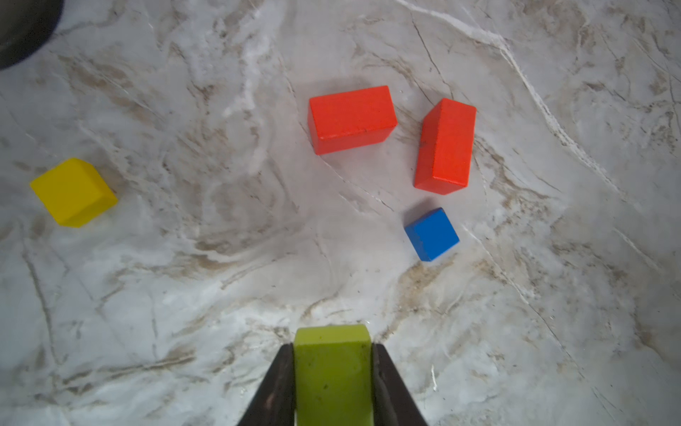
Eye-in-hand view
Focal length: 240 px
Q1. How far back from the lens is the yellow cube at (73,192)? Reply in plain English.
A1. I'd say 15 centimetres.

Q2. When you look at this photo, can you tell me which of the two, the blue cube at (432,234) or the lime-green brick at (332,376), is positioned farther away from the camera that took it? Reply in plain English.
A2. The blue cube is farther.

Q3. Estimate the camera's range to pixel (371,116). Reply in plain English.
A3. Its depth is about 17 centimetres.

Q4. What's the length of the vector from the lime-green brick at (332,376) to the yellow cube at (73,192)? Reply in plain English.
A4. My estimate is 19 centimetres.

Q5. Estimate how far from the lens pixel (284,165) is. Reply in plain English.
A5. 19 centimetres.

